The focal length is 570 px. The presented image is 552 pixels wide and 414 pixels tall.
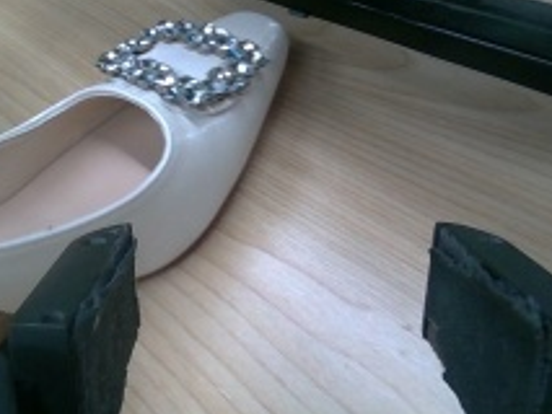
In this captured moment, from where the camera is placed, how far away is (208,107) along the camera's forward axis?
0.600 feet

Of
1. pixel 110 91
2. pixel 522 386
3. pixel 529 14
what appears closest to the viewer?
pixel 522 386

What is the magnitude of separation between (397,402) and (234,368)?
0.050m

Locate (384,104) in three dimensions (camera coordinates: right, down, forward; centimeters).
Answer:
(4.1, -3.8, 21.8)

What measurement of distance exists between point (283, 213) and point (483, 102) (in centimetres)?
8.2

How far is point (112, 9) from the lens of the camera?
295mm

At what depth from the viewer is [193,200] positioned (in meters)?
0.183

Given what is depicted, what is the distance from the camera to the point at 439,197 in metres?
0.191

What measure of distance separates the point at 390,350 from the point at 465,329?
0.078 m

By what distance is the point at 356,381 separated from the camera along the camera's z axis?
164 millimetres

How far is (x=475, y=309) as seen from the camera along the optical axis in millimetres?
88

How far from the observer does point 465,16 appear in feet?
0.713

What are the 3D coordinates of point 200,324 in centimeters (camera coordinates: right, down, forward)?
(-2.5, 3.9, 18.4)

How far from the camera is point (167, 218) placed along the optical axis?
0.178 meters

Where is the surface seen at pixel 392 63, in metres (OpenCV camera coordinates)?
(0.045, -0.057, 0.229)

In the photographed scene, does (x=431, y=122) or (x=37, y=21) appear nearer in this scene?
(x=431, y=122)

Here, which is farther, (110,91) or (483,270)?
(110,91)

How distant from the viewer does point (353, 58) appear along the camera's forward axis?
23.5 centimetres

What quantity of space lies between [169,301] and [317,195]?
2.52 inches

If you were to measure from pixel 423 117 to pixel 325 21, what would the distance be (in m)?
0.071

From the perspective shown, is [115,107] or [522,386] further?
[115,107]

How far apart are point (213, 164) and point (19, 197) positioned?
82 millimetres

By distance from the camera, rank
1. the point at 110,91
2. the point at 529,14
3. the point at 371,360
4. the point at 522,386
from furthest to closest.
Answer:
the point at 529,14 > the point at 110,91 > the point at 371,360 > the point at 522,386
